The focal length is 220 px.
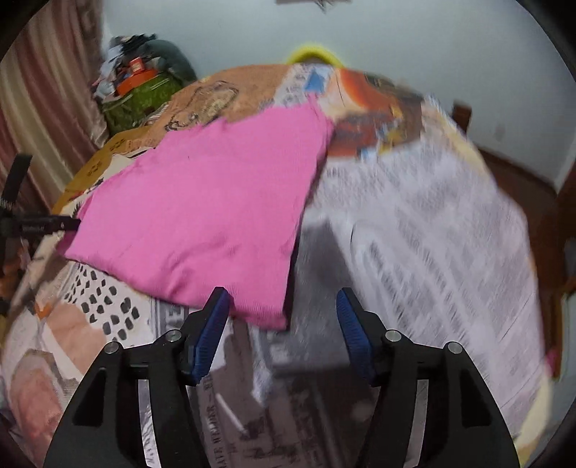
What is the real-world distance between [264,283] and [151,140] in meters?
0.532

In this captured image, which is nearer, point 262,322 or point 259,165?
point 262,322

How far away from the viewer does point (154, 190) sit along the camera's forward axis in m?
0.184

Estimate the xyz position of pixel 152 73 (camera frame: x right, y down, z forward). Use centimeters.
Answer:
(-87.1, -113.1, 100.4)

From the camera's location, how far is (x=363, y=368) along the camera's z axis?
0.215 ft

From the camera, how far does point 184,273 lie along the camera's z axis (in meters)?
0.134

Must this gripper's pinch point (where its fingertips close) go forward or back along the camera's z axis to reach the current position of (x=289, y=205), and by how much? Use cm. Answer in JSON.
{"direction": "forward", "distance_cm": 2.7}

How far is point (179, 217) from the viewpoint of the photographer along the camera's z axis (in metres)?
0.159

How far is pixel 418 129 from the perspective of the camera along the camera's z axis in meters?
0.290

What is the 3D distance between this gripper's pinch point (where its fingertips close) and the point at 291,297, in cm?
0.6

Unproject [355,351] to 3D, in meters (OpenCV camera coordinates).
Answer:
(0.029, 0.043, 0.075)

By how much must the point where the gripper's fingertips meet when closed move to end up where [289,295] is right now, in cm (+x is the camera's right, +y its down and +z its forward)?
(0.4, -0.2, 0.2)

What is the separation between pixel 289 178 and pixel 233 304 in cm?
10.6

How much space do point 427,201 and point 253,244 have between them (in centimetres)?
13.4

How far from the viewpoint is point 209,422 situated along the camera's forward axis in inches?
3.70

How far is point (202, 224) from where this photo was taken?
0.151 m

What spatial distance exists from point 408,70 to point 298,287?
1.374 m

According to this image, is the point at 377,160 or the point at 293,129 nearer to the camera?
the point at 377,160

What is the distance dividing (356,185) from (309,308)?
10.8 centimetres

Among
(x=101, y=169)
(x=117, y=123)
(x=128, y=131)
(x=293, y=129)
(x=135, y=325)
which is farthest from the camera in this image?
(x=117, y=123)

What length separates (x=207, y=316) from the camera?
0.282 ft

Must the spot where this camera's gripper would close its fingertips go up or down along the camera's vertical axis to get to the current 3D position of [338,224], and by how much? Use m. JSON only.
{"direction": "up", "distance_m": 0.046}

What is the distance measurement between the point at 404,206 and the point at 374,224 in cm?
3.4

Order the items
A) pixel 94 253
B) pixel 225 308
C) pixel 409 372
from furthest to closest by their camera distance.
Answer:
pixel 94 253
pixel 225 308
pixel 409 372

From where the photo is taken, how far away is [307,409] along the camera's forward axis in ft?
0.310

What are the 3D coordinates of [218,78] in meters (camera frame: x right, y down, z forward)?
(-0.187, -0.485, 0.524)

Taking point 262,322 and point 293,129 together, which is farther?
point 293,129
